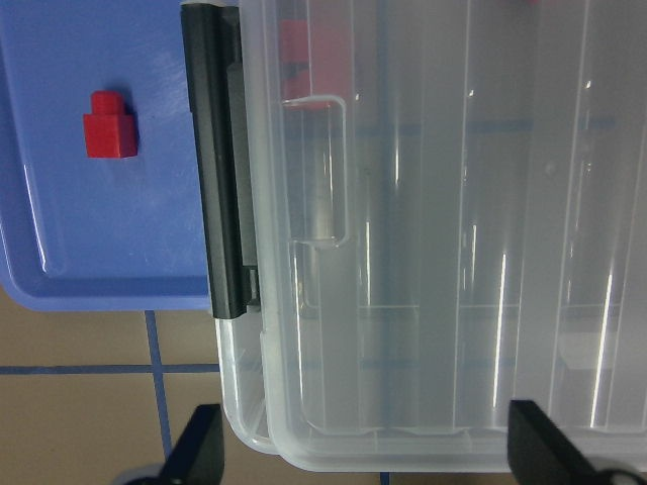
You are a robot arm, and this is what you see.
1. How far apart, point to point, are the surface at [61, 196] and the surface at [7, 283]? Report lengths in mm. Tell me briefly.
Somewhere around 96 millimeters.
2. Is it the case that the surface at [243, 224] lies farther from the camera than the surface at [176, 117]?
no
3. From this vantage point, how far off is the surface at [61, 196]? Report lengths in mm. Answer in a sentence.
The depth is 449 millimeters.
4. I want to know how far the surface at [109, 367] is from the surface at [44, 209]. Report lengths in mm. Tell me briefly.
Estimated: 175 millimeters.
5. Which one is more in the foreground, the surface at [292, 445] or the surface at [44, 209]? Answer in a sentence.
The surface at [292, 445] is closest.
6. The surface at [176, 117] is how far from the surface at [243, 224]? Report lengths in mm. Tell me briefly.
205 millimeters
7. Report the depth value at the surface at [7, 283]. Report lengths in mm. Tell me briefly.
About 442 millimeters.
